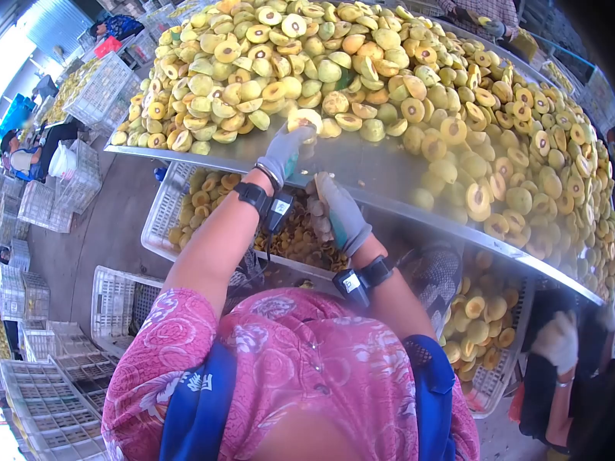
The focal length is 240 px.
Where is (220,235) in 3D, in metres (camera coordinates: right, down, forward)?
(-0.123, 0.007, 0.321)

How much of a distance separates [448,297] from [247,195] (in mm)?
384

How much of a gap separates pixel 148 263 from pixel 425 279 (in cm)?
116.3

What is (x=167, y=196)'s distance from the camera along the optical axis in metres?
0.771

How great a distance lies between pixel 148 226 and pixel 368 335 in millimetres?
805

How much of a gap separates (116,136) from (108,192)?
2.640 feet

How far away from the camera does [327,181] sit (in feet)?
1.191

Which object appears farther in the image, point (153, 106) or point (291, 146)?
point (153, 106)

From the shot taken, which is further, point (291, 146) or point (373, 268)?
point (291, 146)

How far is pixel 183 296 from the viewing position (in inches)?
9.24

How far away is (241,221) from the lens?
0.348 meters

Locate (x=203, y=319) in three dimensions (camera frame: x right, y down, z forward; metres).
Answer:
(-0.112, 0.097, 0.225)

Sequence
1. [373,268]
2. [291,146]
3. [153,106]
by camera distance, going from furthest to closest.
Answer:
[153,106] → [291,146] → [373,268]

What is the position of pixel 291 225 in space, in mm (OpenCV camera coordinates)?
(-53, -17, 769)

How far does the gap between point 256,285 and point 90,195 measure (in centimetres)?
158.3

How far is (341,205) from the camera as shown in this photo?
349 mm

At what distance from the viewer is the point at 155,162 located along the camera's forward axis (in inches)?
45.49

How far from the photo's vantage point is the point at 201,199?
0.827m

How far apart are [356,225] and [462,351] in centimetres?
53.4

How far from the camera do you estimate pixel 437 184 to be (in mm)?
436

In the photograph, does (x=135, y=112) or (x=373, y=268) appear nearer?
(x=373, y=268)

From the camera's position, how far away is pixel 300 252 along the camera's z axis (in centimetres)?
71.1

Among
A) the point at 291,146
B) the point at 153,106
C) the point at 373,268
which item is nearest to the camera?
the point at 373,268
